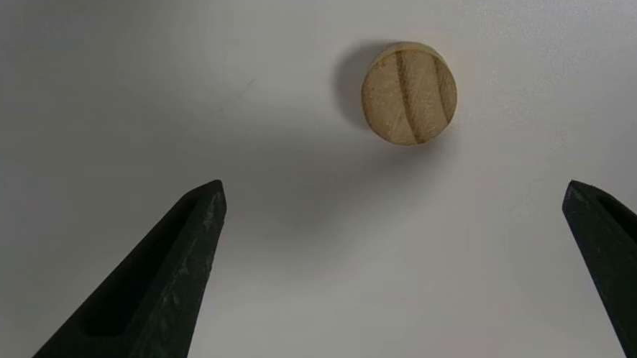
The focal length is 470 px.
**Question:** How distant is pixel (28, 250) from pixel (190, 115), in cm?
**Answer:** 11.4

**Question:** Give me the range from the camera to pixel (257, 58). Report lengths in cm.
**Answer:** 17.6

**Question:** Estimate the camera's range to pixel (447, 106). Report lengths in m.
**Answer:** 0.151

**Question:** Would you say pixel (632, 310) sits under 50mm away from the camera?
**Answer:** No

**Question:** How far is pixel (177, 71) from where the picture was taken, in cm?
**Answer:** 18.3

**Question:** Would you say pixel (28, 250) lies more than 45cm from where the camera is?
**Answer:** No

